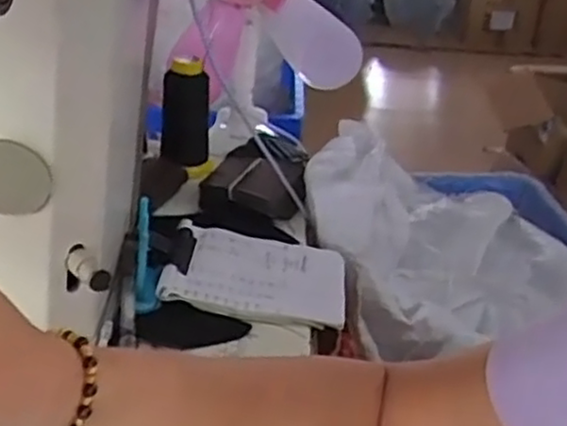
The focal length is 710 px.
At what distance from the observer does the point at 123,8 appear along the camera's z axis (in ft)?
1.429

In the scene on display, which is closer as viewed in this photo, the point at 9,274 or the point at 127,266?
the point at 9,274

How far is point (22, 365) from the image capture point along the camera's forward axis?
0.800 ft

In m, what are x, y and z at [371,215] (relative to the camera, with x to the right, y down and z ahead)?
(0.079, 0.003, 0.630)

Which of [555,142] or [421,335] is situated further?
[555,142]

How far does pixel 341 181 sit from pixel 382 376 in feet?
0.803

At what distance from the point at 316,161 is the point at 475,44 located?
2.172 metres

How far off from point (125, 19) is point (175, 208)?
0.841 feet

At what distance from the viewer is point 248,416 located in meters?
0.333

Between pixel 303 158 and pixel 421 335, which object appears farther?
pixel 303 158

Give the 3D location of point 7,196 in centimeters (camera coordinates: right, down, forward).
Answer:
(-15.9, -0.9, 41.4)

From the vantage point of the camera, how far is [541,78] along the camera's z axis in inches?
63.93

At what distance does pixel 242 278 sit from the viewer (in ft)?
1.854

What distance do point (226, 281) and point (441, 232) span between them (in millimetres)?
485

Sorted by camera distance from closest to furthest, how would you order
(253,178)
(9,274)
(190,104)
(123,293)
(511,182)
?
1. (9,274)
2. (123,293)
3. (253,178)
4. (190,104)
5. (511,182)

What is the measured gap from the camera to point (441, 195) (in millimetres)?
1068

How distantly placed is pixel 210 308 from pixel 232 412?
0.215 meters

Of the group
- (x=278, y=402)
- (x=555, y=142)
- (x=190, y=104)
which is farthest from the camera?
(x=555, y=142)

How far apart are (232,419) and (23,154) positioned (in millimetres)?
193

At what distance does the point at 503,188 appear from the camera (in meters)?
1.077

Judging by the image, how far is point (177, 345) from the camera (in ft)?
1.668

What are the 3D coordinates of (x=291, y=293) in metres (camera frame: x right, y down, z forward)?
(0.006, 0.064, 0.562)

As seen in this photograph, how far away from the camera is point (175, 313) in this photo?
53.4cm
